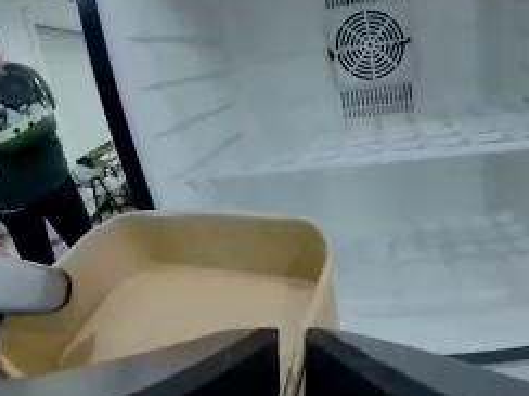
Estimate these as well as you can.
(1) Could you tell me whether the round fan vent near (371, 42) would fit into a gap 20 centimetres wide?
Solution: Yes.
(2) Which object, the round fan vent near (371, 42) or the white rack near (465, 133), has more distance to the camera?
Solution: The round fan vent.
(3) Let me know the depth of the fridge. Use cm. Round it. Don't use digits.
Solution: Thirty-four centimetres.
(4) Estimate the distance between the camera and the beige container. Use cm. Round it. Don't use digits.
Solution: Nineteen centimetres.
